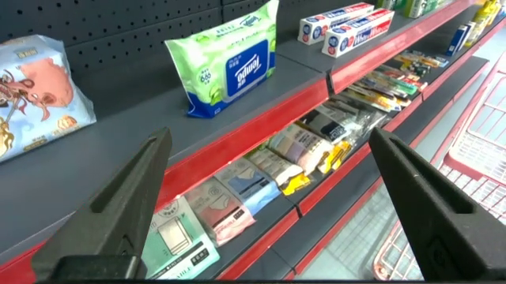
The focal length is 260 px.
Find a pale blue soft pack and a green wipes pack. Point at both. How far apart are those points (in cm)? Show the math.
Pale blue soft pack: pixel (251, 185), depth ~ 75.6 cm
Green wipes pack: pixel (224, 56), depth ~ 33.0 cm
Difference across the image ~ 23.2 cm
Depth difference = 75.6 - 33.0 = 42.6 cm
Total distance = sqrt(difference across the image**2 + depth difference**2) = sqrt(23.2**2 + 42.6**2) = 48.5 cm
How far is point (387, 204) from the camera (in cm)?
134.0
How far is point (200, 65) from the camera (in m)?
0.31
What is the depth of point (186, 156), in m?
0.32
